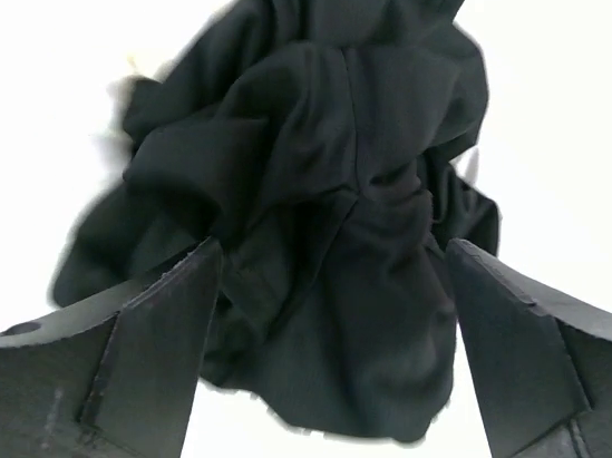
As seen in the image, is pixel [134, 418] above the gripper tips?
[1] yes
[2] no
[2]
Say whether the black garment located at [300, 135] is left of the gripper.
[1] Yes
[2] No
[1]
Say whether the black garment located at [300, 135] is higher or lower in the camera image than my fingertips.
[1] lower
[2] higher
[2]
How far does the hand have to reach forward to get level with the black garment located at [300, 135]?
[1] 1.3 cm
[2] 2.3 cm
[2]
